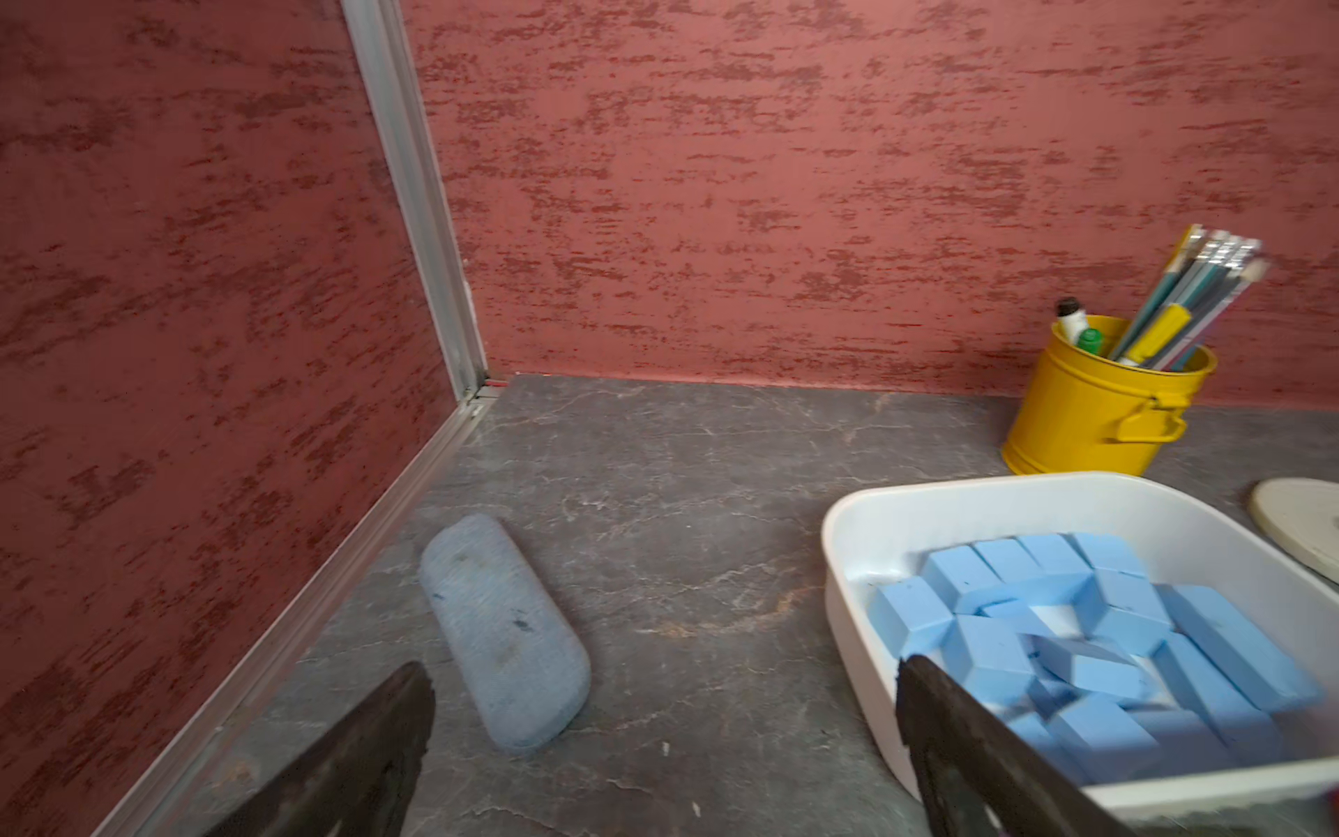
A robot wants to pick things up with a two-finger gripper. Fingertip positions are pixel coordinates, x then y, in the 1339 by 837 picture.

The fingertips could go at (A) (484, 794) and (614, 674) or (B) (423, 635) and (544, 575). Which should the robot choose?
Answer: B

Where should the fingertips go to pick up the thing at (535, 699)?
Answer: [[434, 668], [555, 589]]

